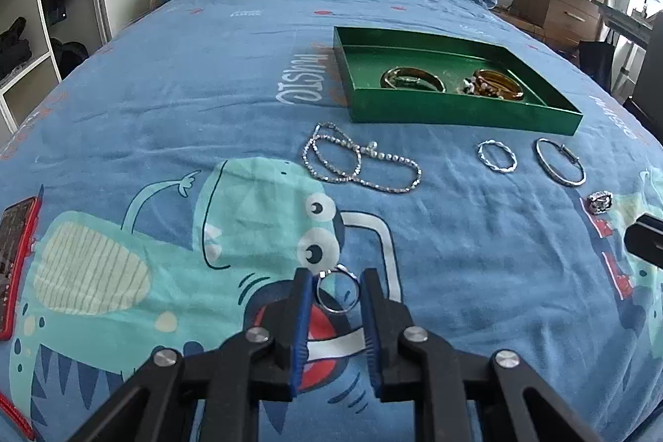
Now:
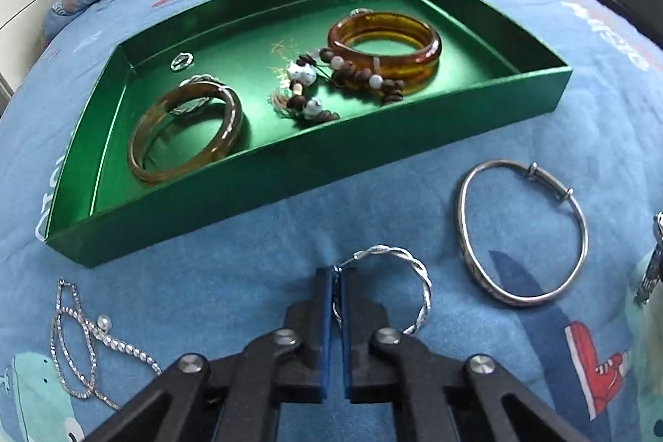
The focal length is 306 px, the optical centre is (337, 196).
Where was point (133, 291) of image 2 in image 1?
[394, 136]
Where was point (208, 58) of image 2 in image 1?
[401, 62]
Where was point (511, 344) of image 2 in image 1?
[560, 191]
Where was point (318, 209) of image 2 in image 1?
[484, 132]
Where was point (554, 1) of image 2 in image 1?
[585, 94]
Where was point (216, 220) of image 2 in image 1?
[441, 122]
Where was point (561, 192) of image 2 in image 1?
[575, 159]
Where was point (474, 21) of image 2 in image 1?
[538, 89]
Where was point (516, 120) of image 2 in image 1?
[555, 131]
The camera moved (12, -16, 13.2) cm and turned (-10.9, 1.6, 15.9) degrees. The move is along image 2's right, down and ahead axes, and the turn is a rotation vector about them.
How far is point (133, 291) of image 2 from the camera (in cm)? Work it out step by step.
In image 1: (394, 136)
Lens distortion: too large to triangulate
Depth by eye ≈ 12.0 cm
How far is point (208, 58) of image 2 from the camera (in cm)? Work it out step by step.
In image 1: (401, 62)
Lens distortion: too large to triangulate
Depth by eye ≈ 21.5 cm
